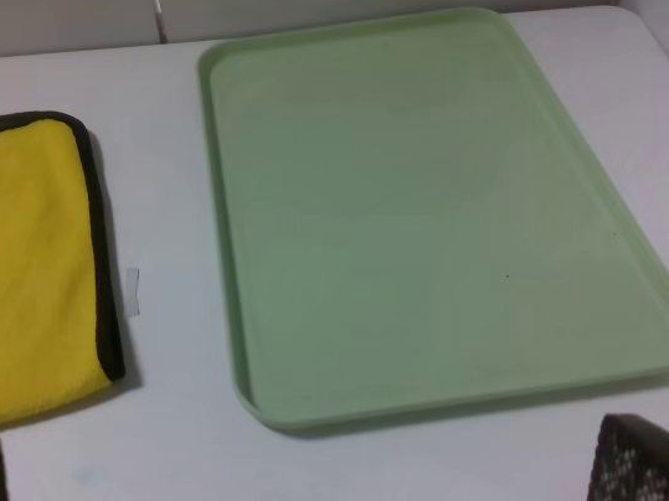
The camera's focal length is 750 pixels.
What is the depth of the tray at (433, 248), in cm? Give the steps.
Physical span ~ 26.6 cm
Edge pixels: (221, 240), (612, 186)
Apparent span = sqrt((612 - 221)**2 + (240 - 186)**2) = 395 px
Depth = focal length * physical span / apparent span = 750 * 26.6 / 395 = 50.5 cm
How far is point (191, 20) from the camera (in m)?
0.631
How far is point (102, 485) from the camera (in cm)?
40.0
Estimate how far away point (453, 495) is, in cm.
38.7
